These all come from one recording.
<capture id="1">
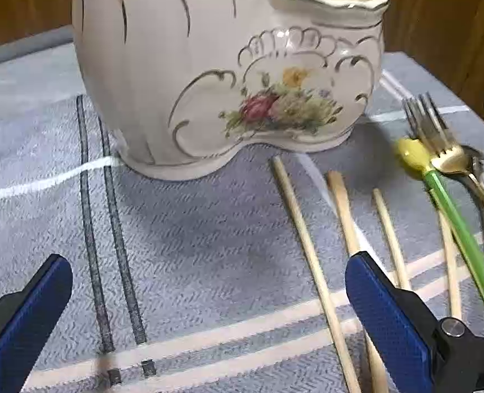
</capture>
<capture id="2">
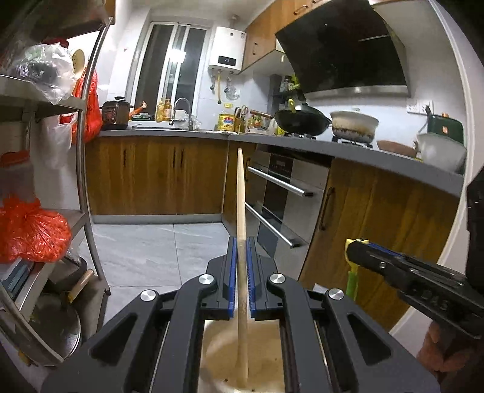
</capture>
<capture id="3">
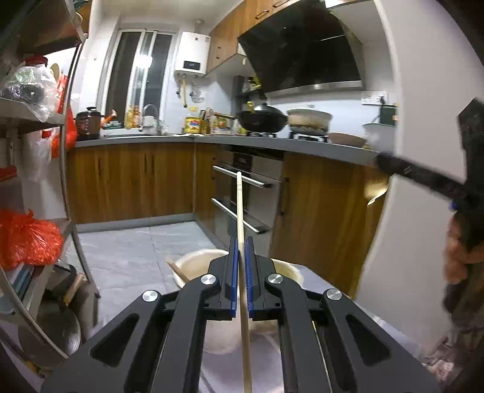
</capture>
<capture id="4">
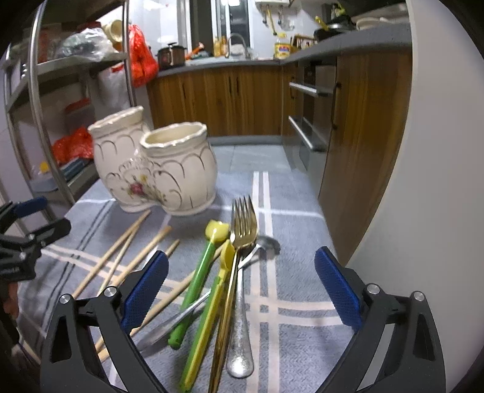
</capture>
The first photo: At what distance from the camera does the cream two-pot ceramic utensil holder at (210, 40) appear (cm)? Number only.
12
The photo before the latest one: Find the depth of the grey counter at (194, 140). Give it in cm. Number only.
148
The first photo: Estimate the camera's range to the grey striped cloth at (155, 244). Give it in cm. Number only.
16
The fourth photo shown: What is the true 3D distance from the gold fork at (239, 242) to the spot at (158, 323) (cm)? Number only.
11
